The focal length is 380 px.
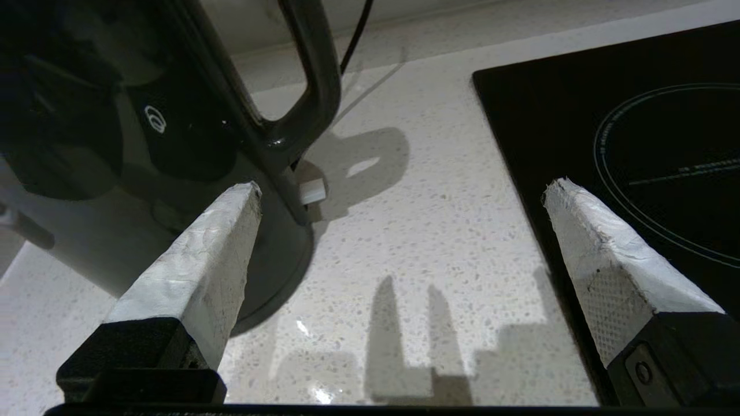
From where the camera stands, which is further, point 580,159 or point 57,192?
point 580,159

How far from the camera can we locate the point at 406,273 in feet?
0.95

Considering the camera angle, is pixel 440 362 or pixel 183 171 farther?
pixel 440 362

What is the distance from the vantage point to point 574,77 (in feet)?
1.27

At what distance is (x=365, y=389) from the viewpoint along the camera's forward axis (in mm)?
242

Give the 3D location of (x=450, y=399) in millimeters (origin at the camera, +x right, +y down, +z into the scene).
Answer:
(50, 116, 228)

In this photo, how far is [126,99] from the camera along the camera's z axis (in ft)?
0.44

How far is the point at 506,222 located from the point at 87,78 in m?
0.28

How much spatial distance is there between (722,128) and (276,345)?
1.333ft

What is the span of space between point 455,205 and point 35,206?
27.1cm

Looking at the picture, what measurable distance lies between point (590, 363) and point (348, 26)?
15.31 inches

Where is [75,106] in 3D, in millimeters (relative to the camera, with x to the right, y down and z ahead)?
(-100, -36, 127)

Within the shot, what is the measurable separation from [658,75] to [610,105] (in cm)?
6.6

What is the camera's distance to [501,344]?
9.59 inches

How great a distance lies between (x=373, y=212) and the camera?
33.5 centimetres

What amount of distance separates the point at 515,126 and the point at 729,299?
20.7 cm

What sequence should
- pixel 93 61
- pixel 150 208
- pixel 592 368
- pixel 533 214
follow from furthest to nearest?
pixel 533 214 → pixel 592 368 → pixel 150 208 → pixel 93 61

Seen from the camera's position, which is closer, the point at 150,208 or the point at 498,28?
the point at 150,208

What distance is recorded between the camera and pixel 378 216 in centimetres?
33.0

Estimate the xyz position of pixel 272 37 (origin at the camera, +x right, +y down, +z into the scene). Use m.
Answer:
(-0.107, -0.192, 0.412)

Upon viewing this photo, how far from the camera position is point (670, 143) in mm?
314

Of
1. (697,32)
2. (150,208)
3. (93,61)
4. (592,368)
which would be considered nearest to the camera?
(93,61)

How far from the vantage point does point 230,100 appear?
175mm
